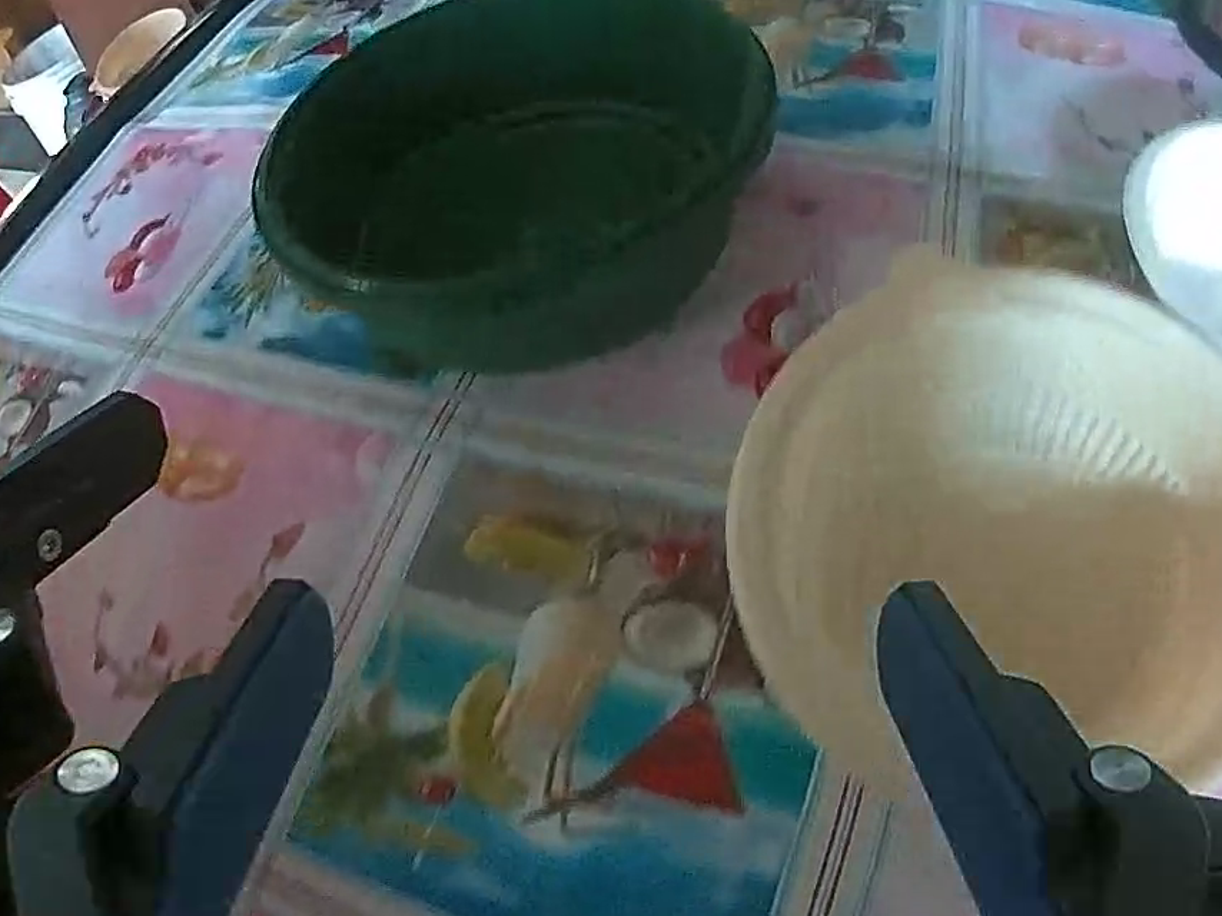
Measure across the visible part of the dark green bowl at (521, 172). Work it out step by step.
Real size ≈ 15.7 cm
Edge pixels: (267, 248), (774, 106)
Size in the image = sqrt((774 - 267)^2 + (248 - 106)^2) = 527 px
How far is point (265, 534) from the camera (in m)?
0.260
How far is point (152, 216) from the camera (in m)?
0.384
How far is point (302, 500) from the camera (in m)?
0.265
